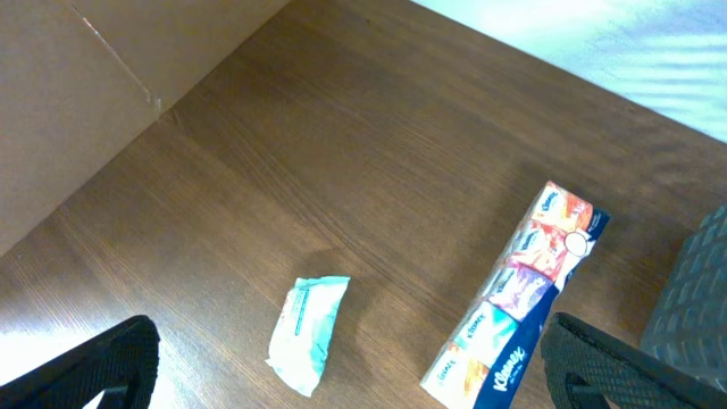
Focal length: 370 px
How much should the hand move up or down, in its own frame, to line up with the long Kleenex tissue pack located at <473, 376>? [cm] down: 22.6 cm
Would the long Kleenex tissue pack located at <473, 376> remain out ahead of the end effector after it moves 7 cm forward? yes
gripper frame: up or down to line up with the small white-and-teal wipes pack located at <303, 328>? down
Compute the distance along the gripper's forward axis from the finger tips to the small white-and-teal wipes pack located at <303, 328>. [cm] around 22.1 cm
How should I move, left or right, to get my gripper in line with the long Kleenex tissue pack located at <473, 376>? right
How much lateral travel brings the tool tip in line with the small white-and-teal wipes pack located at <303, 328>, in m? left: 0.064 m
